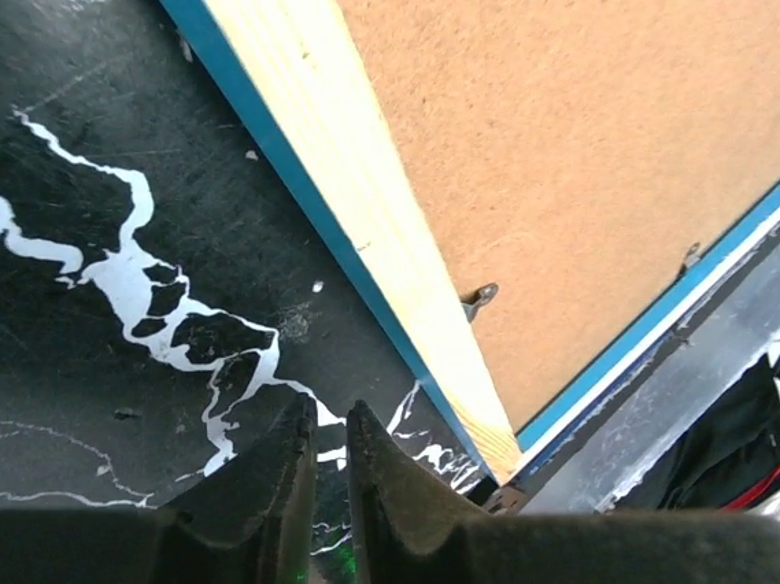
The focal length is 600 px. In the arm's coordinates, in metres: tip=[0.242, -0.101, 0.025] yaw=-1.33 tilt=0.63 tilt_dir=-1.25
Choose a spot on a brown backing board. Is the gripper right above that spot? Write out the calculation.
Brown backing board: at (602, 122)
Spot straight below the gripper: (307, 381)
Error right in the picture ≈ 0.082 m
Error up in the picture ≈ 0.051 m
Picture right, in the arm's axes = (cos(yaw), sin(yaw)) = (cos(-1.33), sin(-1.33)) = (0.238, -0.971)
Picture up, in the arm's axes = (-sin(yaw), cos(yaw)) = (0.971, 0.238)
Move = error right · picture right + error up · picture up = 0.082 · (0.238, -0.971) + 0.051 · (0.971, 0.238) = (0.069, -0.067) m
Target = tip + move = (0.242, -0.101) + (0.069, -0.067) = (0.311, -0.168) m
Length of the move = √(0.069² + (-0.067)²) = 0.096 m
Lined up (within 0.02 m)? 0.096 ≥ 0.02, so no
